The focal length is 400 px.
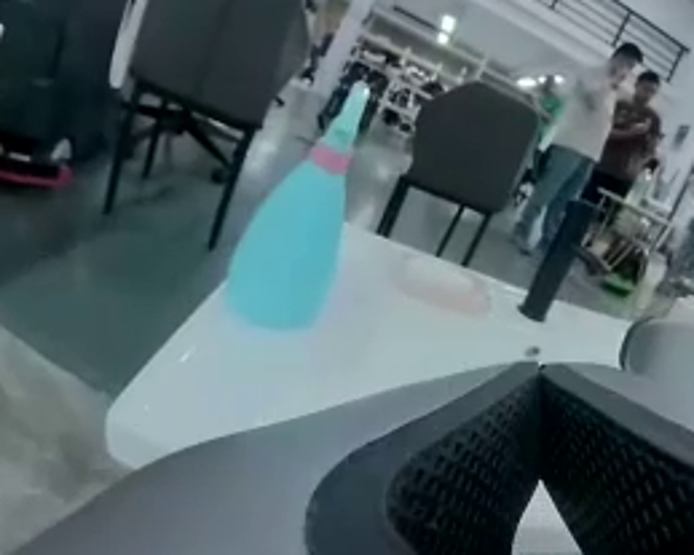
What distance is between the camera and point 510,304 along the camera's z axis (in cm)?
54.6

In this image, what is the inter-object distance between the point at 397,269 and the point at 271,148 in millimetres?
2266

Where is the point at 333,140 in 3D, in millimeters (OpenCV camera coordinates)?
(-14, -103, 314)

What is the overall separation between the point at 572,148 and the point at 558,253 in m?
2.232

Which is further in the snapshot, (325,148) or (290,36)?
(290,36)

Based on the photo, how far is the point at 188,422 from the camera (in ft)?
0.800

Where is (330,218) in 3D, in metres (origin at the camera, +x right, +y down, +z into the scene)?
(-0.014, -0.046, 0.335)

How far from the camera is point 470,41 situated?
17.919ft

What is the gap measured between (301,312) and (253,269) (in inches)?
2.00

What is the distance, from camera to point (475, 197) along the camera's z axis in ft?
4.402

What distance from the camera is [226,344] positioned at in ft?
1.032

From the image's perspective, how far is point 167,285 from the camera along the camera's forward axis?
112.5cm

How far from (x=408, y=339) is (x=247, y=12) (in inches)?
35.61

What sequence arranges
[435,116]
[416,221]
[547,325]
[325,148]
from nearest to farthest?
[325,148], [547,325], [435,116], [416,221]

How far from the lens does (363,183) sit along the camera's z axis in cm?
269.7

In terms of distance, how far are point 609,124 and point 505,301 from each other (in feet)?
7.978

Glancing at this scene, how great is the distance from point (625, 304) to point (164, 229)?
2.575 meters

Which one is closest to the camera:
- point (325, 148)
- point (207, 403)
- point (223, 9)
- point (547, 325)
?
point (207, 403)

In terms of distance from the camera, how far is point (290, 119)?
11.506ft

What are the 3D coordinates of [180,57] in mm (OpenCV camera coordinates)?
(-451, -506, 976)

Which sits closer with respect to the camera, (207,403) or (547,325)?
(207,403)

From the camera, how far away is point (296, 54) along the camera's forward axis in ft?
3.364
